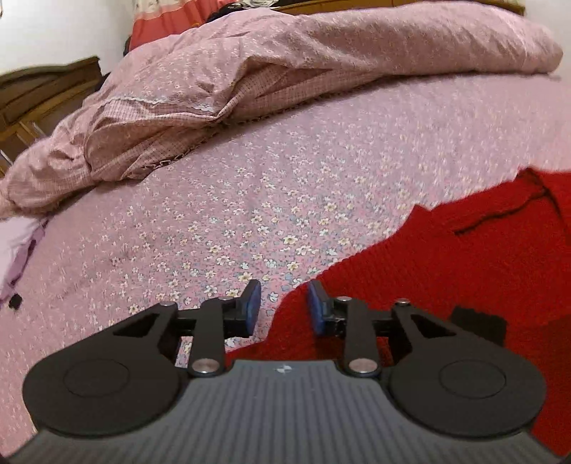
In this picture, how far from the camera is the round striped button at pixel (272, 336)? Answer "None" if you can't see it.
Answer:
None
Give the pixel coordinates of the bed. Answer "None" if you can't see it.
Answer:
(250, 200)
Need depth of point (441, 136) from the camera.
Answer:
28.2 cm
